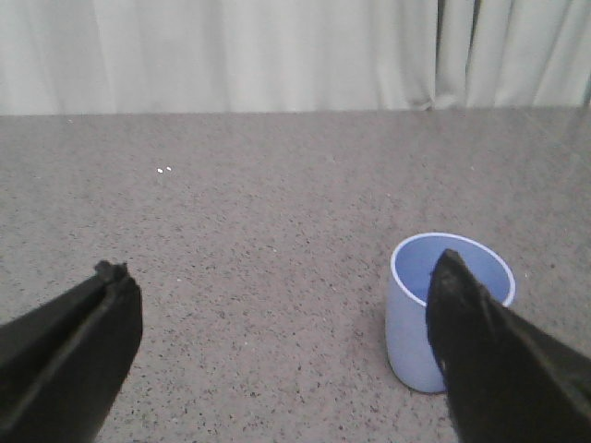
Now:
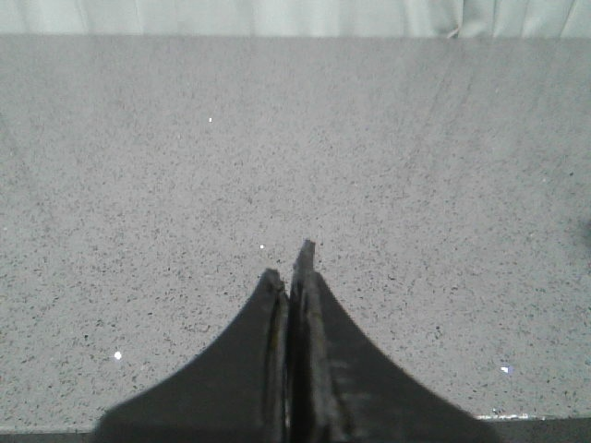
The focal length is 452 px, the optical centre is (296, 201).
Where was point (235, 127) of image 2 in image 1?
[208, 221]
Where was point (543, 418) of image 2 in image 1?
out of view
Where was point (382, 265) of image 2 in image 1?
[365, 392]
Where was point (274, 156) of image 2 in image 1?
[249, 255]
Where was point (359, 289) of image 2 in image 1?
[340, 427]
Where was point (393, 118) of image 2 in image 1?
[370, 205]
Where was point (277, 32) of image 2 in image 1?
[252, 108]
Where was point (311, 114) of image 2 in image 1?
[287, 203]
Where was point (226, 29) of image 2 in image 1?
[201, 106]
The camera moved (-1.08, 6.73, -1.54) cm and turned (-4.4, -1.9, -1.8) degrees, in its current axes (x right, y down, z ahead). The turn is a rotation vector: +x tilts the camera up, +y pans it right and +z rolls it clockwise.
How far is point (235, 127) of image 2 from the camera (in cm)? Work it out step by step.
Match in image 1: (208, 221)
Lens distortion: small
With the camera's turn undone = (208, 221) rotated by (4.4, 1.9, 1.8) degrees = (223, 184)
Disparity in y = 184 − 127 = 57 px
Pixels from centre = 184 − 201 = -17 px
Depth = (focal length × move down − pixels from centre × move ahead) ÷ disparity = (452 × 6.73 − (-17) × (-1.54)) ÷ 57 = (3041.96 − 26.18) ÷ 57 = 3015.78 ÷ 57 = 52.9 cm
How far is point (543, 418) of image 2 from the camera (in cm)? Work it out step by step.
Match in image 1: out of view, so can't triangulate
Depth ≈ 27.3 cm
